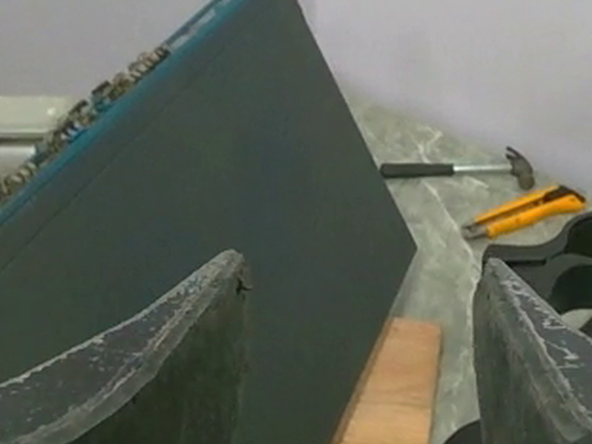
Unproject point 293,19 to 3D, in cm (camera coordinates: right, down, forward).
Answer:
(-0.1, -15.8, 63.8)

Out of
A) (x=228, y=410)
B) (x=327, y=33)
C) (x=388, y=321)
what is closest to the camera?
(x=228, y=410)

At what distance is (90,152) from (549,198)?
53.4 centimetres

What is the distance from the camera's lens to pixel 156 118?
505mm

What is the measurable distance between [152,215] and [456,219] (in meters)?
0.425

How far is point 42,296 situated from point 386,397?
32.0 centimetres

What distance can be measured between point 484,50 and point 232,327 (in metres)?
0.823

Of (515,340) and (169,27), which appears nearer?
(515,340)

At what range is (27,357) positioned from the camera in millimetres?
415

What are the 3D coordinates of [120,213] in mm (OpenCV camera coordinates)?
(-96, -5, 474)

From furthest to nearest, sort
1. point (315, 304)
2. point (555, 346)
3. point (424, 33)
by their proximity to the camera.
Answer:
1. point (424, 33)
2. point (315, 304)
3. point (555, 346)

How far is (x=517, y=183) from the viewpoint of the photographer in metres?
0.877

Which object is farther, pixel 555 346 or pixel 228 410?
pixel 228 410

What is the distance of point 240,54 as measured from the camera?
0.579 m

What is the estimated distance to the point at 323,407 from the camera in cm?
60.6

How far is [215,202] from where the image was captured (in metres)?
0.538

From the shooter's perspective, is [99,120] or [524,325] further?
[99,120]

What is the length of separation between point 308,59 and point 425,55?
35.1 cm

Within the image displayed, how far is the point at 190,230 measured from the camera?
51.8 centimetres

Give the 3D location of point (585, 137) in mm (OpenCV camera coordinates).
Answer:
(321, -93, 874)

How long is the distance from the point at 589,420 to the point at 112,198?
41.7cm

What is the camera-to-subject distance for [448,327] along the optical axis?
0.728 m

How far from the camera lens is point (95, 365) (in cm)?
9.7
